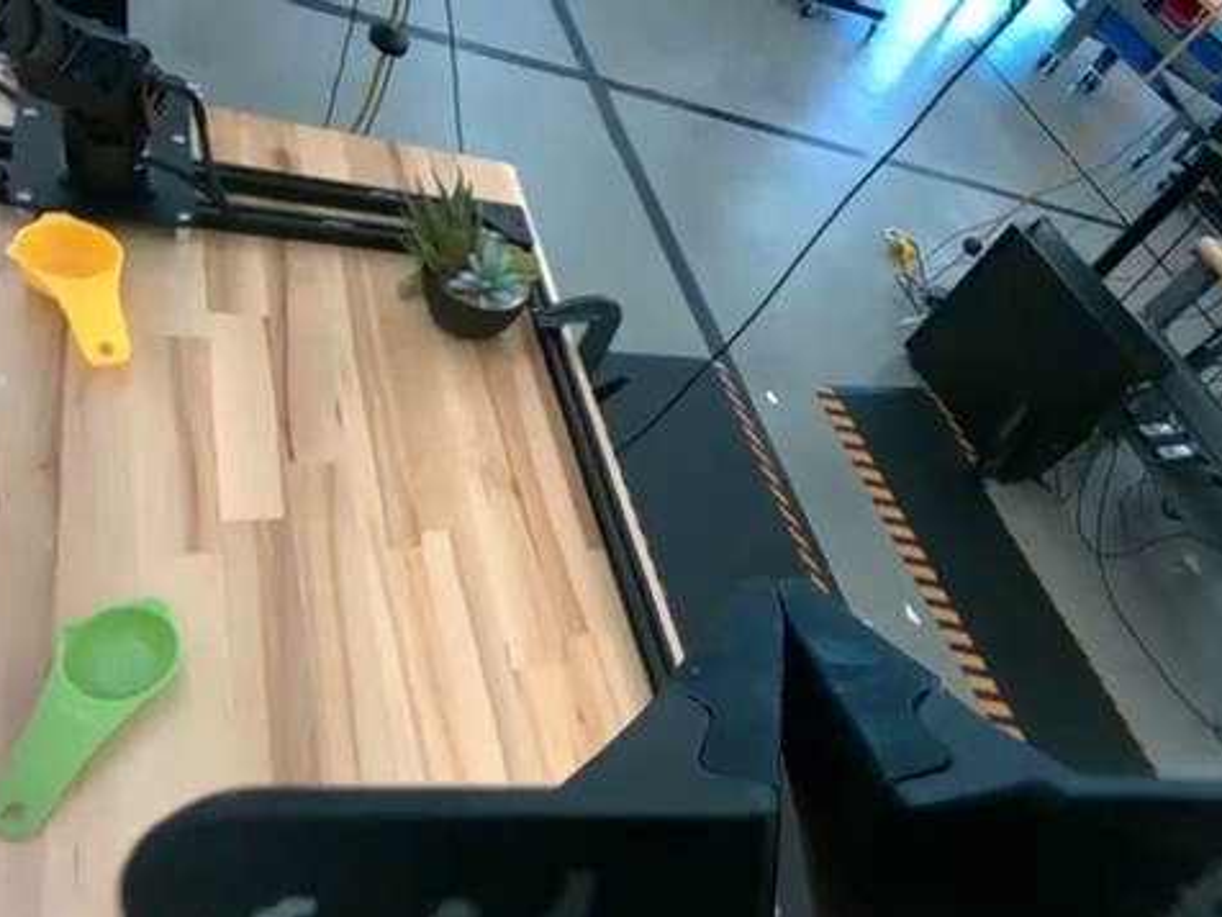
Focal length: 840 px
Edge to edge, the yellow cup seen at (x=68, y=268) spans 6 cm.
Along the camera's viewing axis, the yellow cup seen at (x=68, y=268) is 64 cm out.
